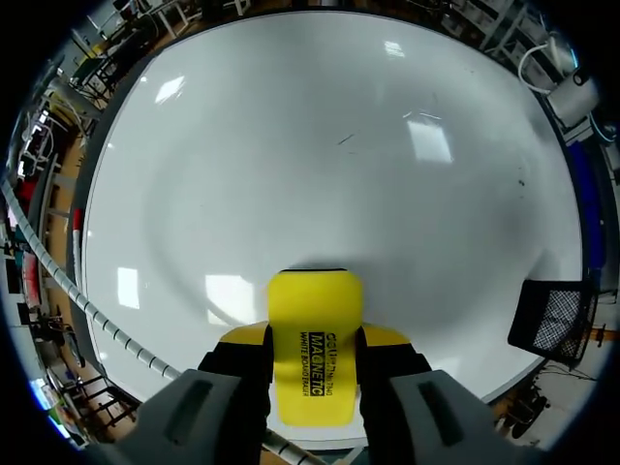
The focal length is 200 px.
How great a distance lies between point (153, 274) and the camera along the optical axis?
0.133m

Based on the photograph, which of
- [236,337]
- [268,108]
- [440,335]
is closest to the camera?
[236,337]

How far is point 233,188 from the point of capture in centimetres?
14.0

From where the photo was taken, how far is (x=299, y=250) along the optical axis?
0.134 meters

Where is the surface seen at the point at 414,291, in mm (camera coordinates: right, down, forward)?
(70, 38, 129)

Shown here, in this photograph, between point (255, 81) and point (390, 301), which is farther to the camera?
point (255, 81)

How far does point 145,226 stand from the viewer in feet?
0.453

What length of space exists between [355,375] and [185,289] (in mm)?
132

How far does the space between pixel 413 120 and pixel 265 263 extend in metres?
0.172

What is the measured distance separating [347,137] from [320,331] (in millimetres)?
136

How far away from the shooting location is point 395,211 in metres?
0.136

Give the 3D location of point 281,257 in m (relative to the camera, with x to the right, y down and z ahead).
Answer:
(-0.022, 0.013, 0.133)

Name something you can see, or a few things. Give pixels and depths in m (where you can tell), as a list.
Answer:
- whiteboard (339, 174): 0.140 m
- mesh cup (554, 321)
- eraser (315, 339): 0.092 m

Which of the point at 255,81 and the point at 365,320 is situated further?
the point at 255,81

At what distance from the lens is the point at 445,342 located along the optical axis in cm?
12.2

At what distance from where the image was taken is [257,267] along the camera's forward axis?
13.3 cm

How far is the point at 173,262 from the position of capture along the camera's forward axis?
13.4 centimetres

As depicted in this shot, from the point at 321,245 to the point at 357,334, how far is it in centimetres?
6.2
